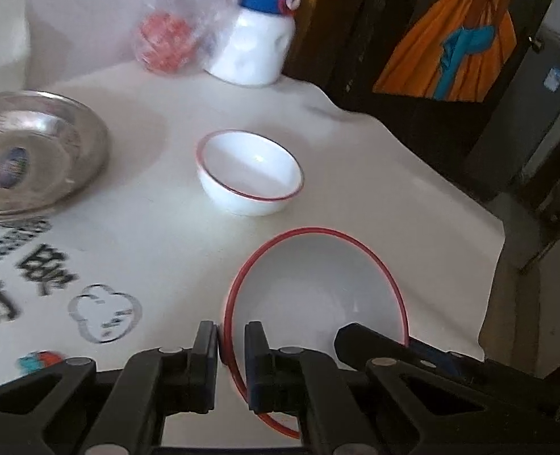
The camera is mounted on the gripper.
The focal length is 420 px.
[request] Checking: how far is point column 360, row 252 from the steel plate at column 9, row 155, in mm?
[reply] Roughly 288 millimeters
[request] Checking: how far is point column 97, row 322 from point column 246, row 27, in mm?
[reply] Roughly 374 millimeters
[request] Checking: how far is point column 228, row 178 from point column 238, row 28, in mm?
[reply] Roughly 211 millimeters
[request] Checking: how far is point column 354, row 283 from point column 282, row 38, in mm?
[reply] Roughly 400 millimeters
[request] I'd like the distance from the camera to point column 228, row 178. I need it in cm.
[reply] Roughly 37 centimeters
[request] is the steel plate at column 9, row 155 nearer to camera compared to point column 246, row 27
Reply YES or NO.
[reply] YES
